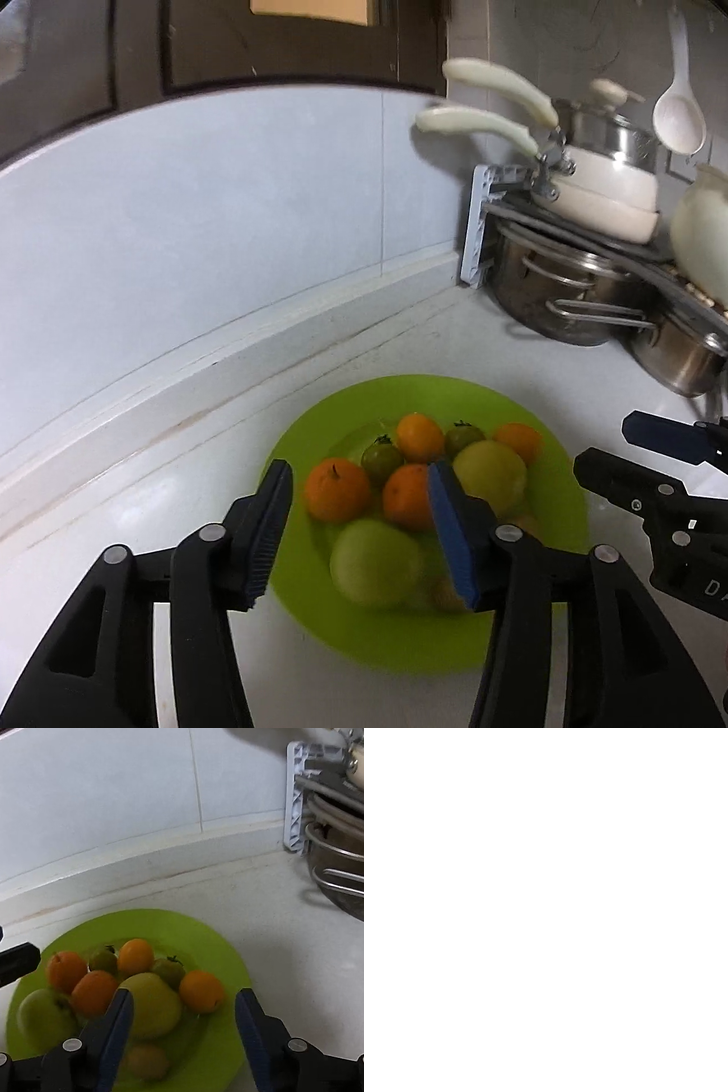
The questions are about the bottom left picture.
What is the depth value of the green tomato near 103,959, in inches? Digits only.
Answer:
8.7
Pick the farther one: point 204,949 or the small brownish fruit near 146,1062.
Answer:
point 204,949
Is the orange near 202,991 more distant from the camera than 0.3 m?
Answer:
no
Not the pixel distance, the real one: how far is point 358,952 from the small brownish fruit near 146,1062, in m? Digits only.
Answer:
0.221
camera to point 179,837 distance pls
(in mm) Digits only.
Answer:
339
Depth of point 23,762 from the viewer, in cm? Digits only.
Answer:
22.5
